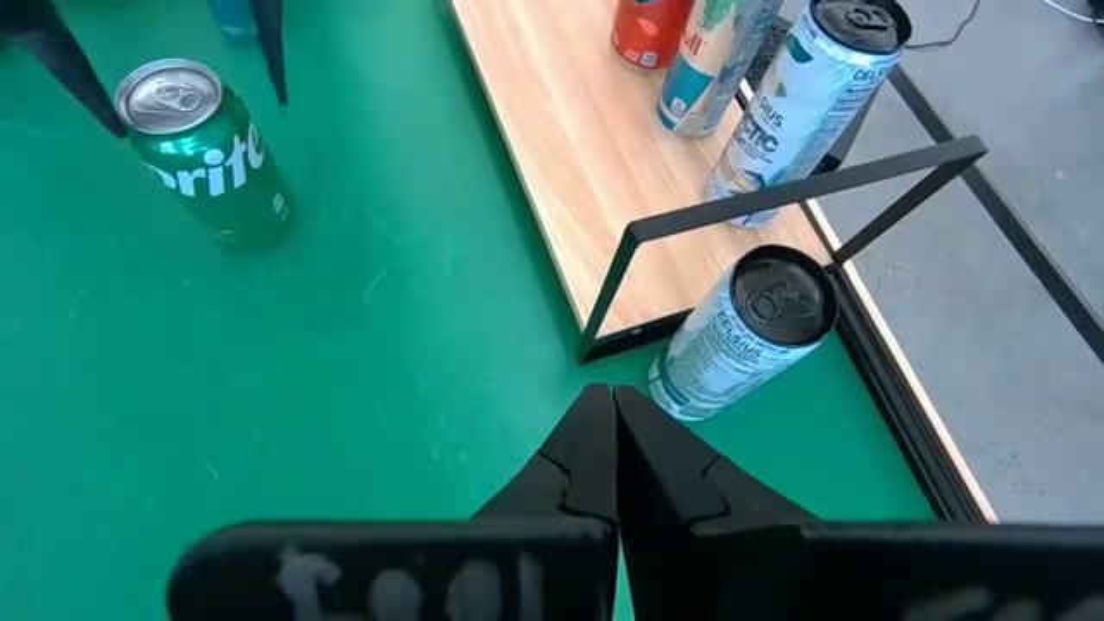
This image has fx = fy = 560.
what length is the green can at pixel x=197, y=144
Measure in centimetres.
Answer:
roughly 12.8cm
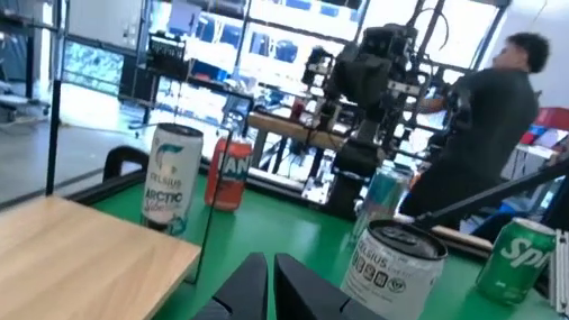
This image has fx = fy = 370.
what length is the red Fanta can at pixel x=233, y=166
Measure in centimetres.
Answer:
roughly 13.4cm
